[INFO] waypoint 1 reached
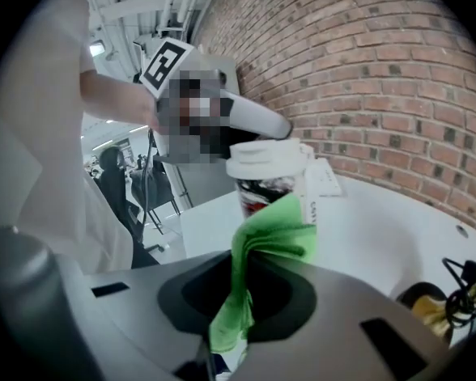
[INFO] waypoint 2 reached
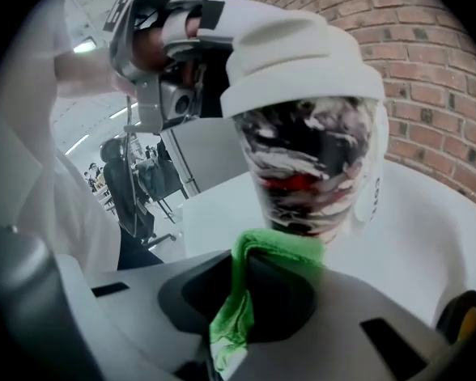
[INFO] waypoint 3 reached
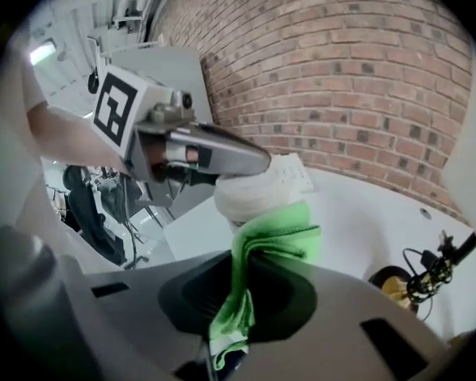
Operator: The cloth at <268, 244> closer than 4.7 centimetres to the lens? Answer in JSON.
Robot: {"estimate": false}
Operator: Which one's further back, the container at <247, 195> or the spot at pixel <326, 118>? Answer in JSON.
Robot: {"estimate": "spot at pixel <326, 118>"}
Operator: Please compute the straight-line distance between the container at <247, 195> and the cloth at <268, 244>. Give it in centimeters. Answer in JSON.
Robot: {"estimate_cm": 4.6}
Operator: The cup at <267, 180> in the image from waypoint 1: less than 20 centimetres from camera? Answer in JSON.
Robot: {"estimate": true}
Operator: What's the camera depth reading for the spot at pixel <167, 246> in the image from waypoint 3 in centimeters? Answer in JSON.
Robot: {"estimate_cm": 124.2}
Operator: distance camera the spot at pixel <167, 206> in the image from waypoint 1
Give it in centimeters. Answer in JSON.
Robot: {"estimate_cm": 184.6}
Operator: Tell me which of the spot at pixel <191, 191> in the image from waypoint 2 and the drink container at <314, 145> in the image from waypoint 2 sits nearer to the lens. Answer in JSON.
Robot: {"estimate": "drink container at <314, 145> in the image from waypoint 2"}
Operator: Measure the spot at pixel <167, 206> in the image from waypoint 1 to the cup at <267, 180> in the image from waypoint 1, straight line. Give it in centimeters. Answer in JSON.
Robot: {"estimate_cm": 212.8}
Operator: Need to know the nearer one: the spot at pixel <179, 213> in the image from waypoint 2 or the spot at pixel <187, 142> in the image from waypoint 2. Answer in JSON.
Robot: {"estimate": "spot at pixel <187, 142> in the image from waypoint 2"}
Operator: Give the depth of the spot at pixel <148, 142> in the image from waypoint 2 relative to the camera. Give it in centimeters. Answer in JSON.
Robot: {"estimate_cm": 385.6}
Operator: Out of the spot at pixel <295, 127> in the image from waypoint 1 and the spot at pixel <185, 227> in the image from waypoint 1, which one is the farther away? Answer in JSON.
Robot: {"estimate": "spot at pixel <295, 127> in the image from waypoint 1"}
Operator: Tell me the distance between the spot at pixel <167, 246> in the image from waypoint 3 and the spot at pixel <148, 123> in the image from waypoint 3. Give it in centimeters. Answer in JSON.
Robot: {"estimate_cm": 154.8}
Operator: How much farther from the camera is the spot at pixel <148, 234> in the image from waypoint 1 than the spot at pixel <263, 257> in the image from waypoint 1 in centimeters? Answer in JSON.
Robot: {"estimate_cm": 137.1}
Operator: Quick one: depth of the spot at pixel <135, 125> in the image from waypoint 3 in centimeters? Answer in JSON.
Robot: {"estimate_cm": 7.7}
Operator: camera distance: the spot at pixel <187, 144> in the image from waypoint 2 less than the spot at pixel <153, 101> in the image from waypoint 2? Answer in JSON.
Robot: {"estimate": false}
